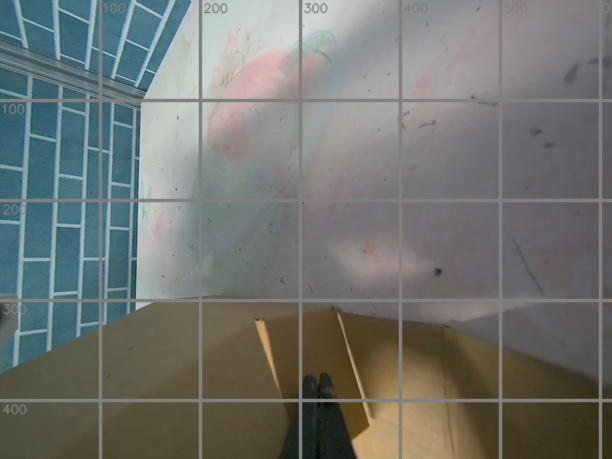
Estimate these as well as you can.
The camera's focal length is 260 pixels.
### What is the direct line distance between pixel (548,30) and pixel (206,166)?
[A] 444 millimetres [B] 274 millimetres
B

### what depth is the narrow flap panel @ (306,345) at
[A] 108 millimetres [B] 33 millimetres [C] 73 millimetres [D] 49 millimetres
A

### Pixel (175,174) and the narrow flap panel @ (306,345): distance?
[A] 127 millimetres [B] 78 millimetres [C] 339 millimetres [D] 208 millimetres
C

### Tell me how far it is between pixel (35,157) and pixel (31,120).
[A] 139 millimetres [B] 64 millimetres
B

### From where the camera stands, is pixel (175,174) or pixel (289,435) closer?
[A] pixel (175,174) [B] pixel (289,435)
B

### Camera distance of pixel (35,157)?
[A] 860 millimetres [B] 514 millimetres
B

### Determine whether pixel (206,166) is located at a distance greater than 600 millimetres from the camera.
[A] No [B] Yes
A

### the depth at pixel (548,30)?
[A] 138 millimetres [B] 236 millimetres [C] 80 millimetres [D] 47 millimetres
C

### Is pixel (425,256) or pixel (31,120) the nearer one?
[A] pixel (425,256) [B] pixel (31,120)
A

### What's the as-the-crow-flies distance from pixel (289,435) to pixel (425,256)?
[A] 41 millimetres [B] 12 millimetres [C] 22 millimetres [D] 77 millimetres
D

